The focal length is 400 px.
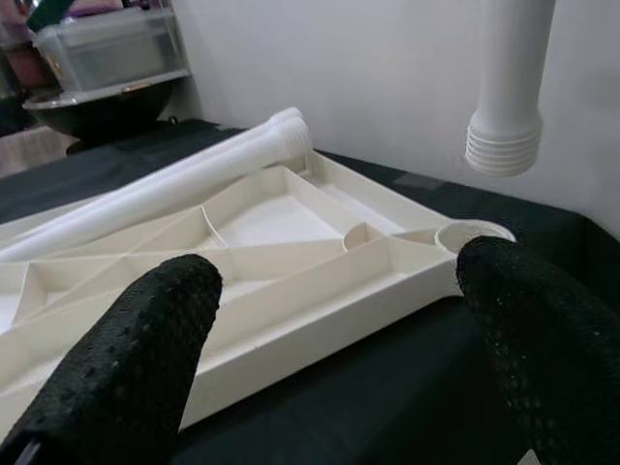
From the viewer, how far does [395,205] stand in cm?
37.2

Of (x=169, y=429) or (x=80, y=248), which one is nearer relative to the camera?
(x=169, y=429)

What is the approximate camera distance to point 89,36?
2.624 feet

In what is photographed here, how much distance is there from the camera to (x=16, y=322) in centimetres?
30.1

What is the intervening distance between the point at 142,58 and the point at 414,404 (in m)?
0.915

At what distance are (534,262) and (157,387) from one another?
75 millimetres

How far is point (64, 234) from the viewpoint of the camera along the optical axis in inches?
15.84

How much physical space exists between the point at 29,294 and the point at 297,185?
267 millimetres

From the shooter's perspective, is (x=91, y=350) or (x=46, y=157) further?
(x=46, y=157)

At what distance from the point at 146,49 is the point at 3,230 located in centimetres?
58.8

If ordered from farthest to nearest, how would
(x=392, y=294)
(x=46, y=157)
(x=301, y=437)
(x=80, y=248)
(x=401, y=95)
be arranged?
(x=46, y=157)
(x=401, y=95)
(x=80, y=248)
(x=392, y=294)
(x=301, y=437)

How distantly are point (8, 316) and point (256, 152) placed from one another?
27.6 centimetres

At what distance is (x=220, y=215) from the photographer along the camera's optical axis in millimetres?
412

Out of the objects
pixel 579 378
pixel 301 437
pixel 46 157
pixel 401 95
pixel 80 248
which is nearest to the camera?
pixel 579 378

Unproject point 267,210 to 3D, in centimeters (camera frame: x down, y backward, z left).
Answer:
(-2.5, -42.3, 4.8)

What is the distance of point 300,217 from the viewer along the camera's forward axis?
0.400 m

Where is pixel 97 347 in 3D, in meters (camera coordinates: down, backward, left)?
(0.018, -0.062, 0.034)

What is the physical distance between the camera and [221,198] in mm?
412

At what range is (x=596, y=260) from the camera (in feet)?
1.175

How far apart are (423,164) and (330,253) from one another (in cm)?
22.7

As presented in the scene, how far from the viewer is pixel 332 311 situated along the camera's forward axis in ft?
0.773

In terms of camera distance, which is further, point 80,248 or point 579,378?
point 80,248

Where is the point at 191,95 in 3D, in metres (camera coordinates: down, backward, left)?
(-0.326, -0.923, 0.285)
